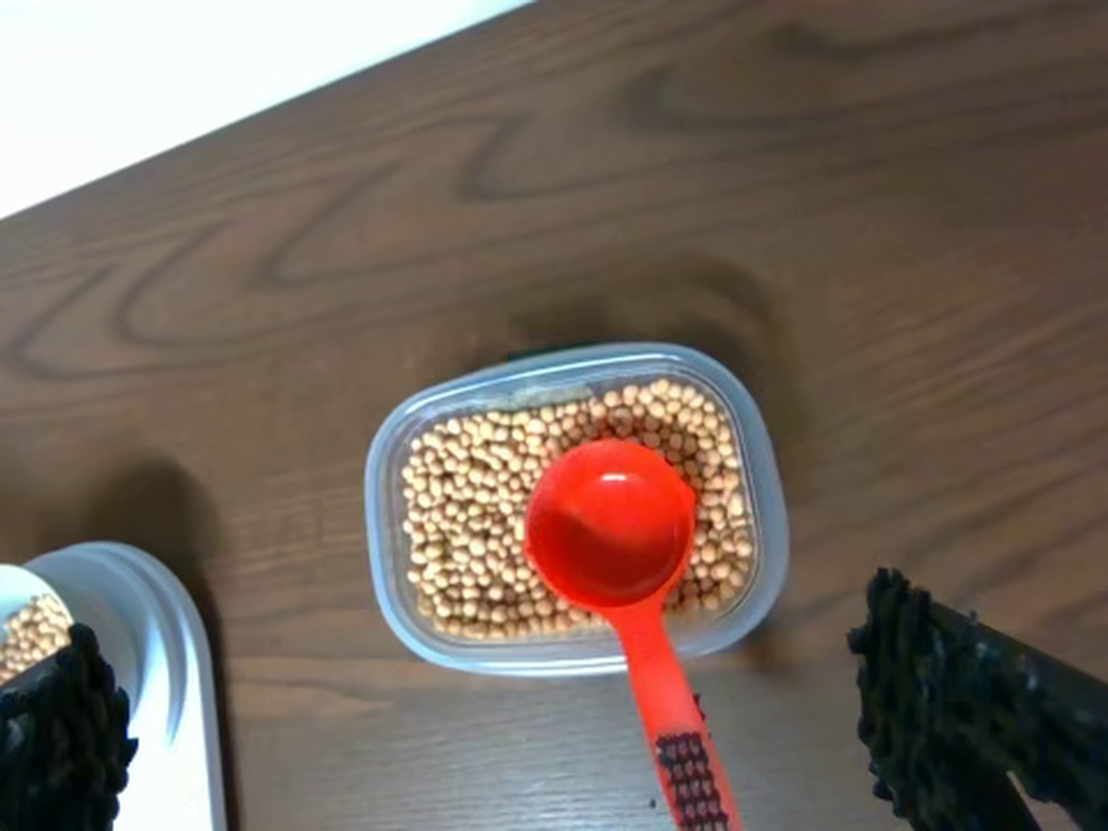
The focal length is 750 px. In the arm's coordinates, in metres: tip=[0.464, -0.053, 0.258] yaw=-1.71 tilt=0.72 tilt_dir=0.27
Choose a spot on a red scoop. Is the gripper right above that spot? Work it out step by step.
Red scoop: pixel (612, 511)
Where the gripper would land: (636, 618)
Offset right in the picture ≈ -0.010 m
Offset up in the picture ≈ 0.040 m
Picture right, in the arm's axes = (cos(yaw), sin(yaw)) = (cos(-1.71), sin(-1.71)) = (-0.139, -0.990)
Picture up, in the arm's axes = (-sin(yaw), cos(yaw)) = (0.990, -0.139)
Move = offset right × picture right + offset up × picture up = -0.010 × (-0.139, -0.990) + 0.040 × (0.990, -0.139) = (0.041, 0.004) m
Target = tip + move = (0.464, -0.053) + (0.041, 0.004) = (0.505, -0.049) m
Length of the move = √(0.041² + 0.004²) = 0.041 m
Lined up (within 0.02 m)? 0.041 ≥ 0.02, so no
